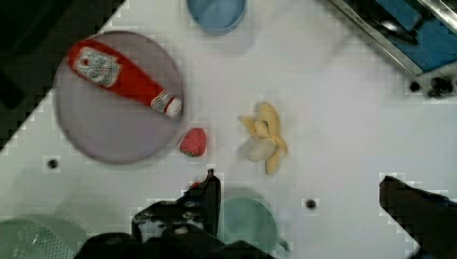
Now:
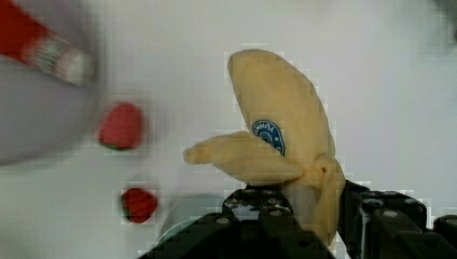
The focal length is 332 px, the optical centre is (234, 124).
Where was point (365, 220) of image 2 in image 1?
on the gripper
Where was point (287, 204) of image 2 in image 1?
on the gripper
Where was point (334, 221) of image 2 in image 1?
moved
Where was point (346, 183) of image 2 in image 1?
on the gripper
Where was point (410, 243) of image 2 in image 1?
on the gripper
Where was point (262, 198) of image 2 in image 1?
on the gripper
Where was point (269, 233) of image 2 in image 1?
on the gripper
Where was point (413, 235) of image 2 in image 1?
on the gripper
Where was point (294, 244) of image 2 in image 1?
on the gripper
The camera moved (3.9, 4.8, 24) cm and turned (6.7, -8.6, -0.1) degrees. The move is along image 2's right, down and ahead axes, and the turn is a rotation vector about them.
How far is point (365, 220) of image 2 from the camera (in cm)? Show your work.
Match in image 1: it moves with the camera, so can't triangulate
Depth by eye ~ 12.3 cm
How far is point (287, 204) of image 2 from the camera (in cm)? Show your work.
Match in image 1: it moves with the camera, so can't triangulate
Depth by eye ~ 12.6 cm
